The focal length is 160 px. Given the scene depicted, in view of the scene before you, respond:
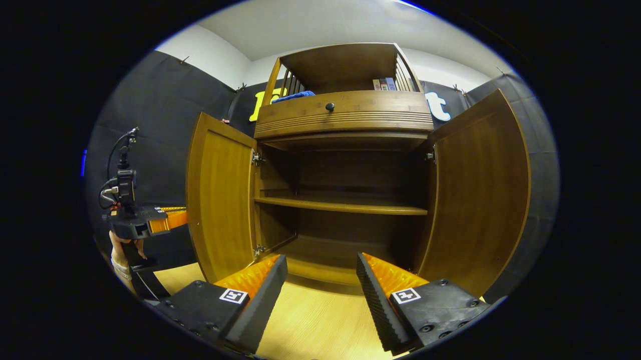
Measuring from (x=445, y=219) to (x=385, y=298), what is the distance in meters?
0.297

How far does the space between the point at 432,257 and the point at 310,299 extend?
1.373ft

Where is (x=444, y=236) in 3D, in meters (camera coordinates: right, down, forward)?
(0.259, 0.126, 0.249)

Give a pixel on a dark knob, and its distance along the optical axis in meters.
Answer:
(329, 107), 0.405 meters

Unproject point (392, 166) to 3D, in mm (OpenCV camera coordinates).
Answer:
(340, -97, 715)

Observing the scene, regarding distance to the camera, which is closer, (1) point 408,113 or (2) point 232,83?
(1) point 408,113

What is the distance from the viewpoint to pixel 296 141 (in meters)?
0.499

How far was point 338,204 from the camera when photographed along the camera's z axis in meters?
0.459

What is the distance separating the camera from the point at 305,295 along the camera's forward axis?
0.438 meters

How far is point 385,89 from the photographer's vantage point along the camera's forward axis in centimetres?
59.1

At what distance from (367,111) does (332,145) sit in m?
0.200

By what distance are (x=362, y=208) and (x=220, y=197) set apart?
372 millimetres

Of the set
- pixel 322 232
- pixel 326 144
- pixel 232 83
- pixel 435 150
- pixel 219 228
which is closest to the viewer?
pixel 435 150

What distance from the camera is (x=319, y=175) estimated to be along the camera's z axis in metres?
0.820

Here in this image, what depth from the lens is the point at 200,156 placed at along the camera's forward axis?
0.933 feet

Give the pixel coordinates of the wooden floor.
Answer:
(320, 330)

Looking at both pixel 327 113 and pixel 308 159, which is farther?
pixel 308 159

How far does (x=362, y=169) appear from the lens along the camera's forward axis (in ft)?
2.489

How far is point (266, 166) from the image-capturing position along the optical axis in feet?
1.869
